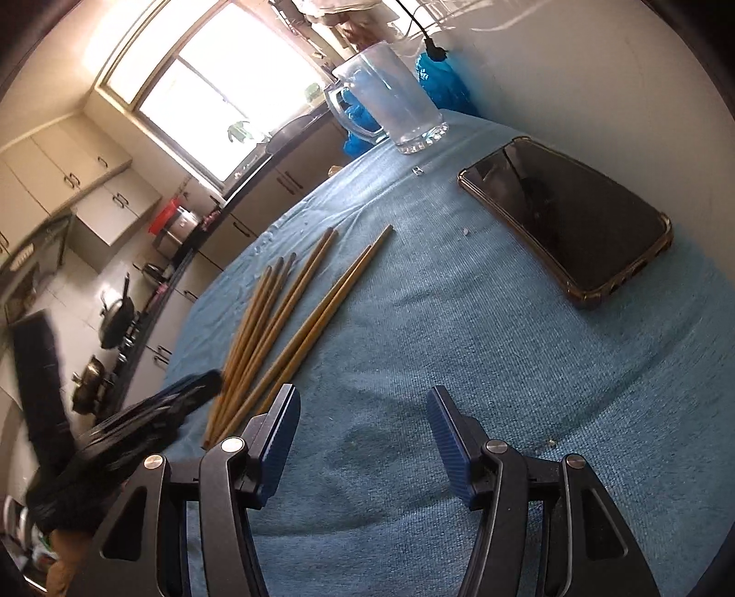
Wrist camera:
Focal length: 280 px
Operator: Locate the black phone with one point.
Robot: x=569, y=216
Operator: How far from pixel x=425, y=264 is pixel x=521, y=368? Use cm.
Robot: 9.9
